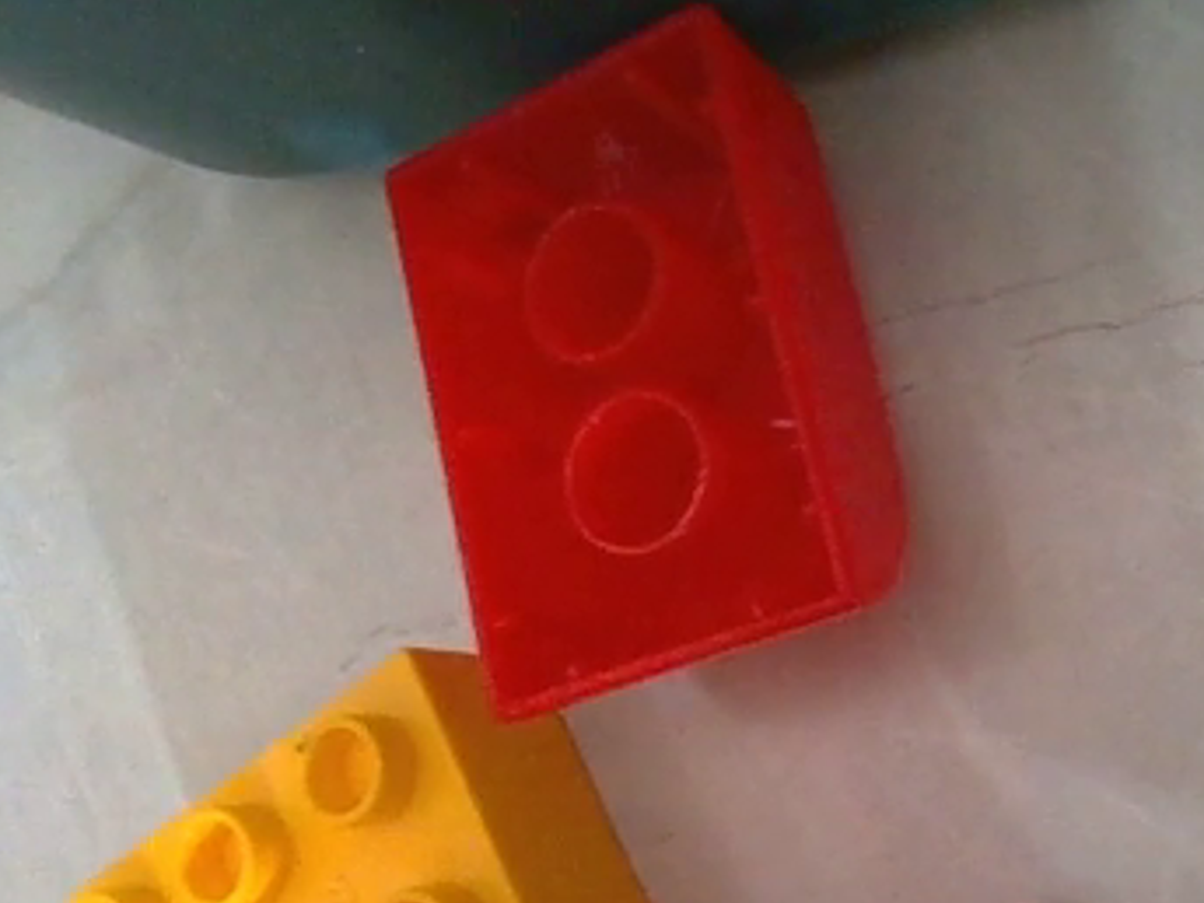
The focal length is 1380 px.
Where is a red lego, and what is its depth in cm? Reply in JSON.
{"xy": [659, 418], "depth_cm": 10.5}
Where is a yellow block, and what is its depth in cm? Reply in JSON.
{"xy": [411, 873], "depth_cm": 11.4}
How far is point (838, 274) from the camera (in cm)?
11.1
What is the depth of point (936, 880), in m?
0.115
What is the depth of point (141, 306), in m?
0.159
